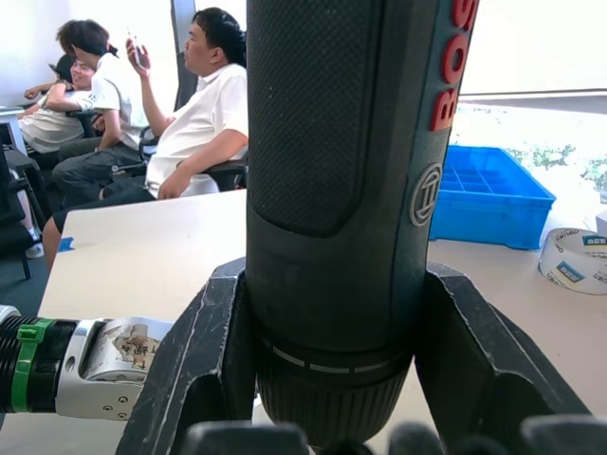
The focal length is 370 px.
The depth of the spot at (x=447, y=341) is 68 mm.
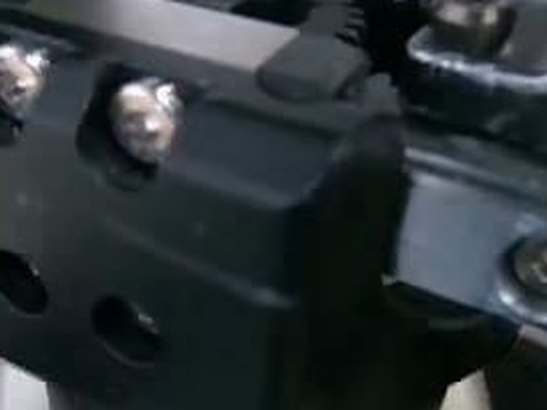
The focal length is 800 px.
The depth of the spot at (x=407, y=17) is 71 mm.
